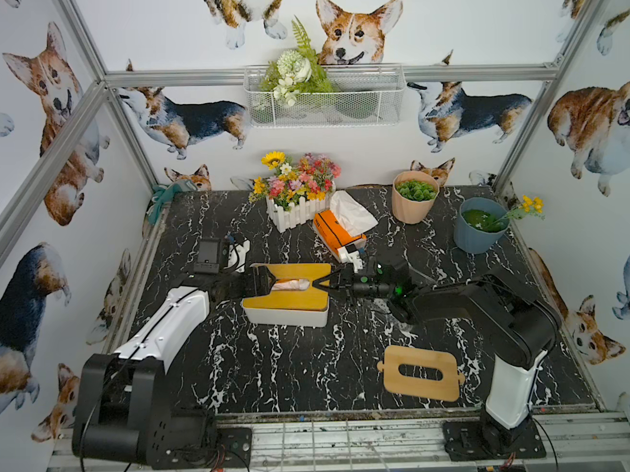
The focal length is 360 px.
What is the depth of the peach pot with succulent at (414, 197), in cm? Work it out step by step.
Edges: (392, 197), (436, 197)
Real size ≈ 12.6 cm
Apparent size = 436 - 392 = 44 px
Distance from the camera = focal length * real size / apparent size = 360 * 12.6 / 44 = 103.1 cm
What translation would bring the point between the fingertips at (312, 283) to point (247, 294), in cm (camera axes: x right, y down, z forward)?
-14.2, 1.2, -7.2
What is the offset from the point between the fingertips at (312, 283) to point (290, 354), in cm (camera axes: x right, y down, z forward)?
-5.6, 17.8, 2.0
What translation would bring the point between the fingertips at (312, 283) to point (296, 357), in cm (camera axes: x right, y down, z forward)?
-4.2, 18.4, 2.1
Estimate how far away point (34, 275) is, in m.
0.70
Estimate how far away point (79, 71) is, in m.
0.88
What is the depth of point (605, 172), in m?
0.84
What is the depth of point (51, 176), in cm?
71.7
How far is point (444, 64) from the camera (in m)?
0.96
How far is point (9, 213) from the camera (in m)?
0.63
